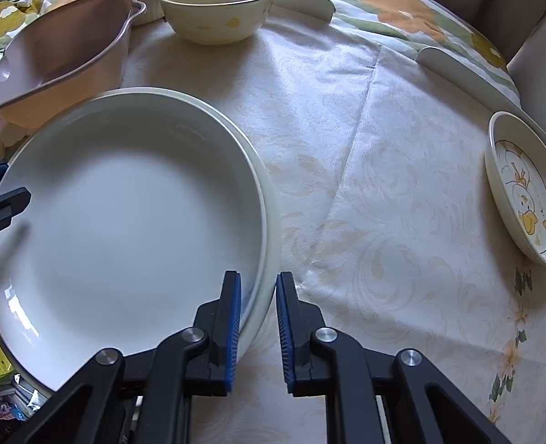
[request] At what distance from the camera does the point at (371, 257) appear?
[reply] Looks like 0.172 m.
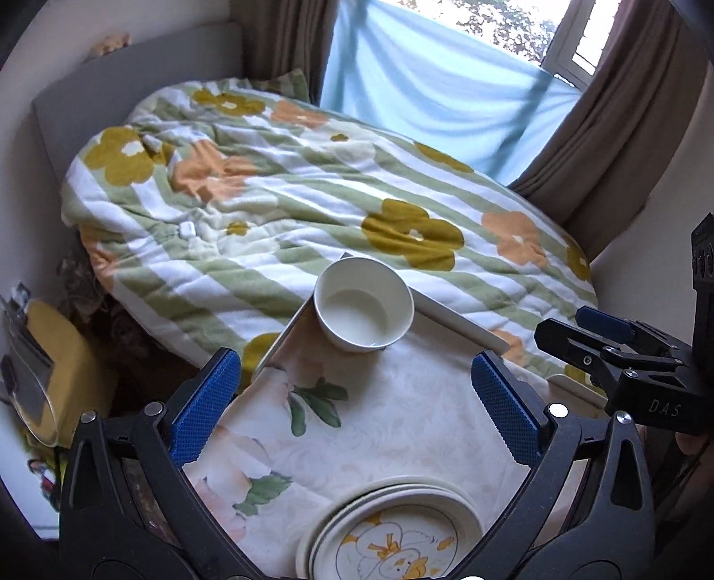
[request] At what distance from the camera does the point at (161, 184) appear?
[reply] Looks like 0.579 m.
